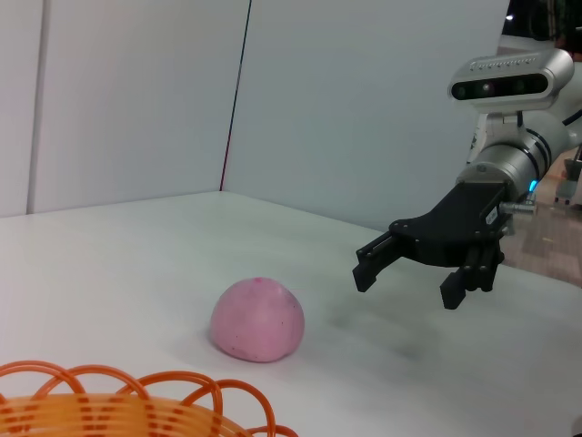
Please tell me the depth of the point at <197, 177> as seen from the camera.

Approximately 84.3 centimeters.

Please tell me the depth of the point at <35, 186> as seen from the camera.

Approximately 59.8 centimeters.

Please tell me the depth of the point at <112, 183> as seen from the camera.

Approximately 69.1 centimeters.

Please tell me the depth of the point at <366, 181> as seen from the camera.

Approximately 85.0 centimeters.

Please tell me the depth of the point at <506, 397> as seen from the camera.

Approximately 39.3 centimeters.

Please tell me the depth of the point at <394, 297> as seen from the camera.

Approximately 56.2 centimeters.

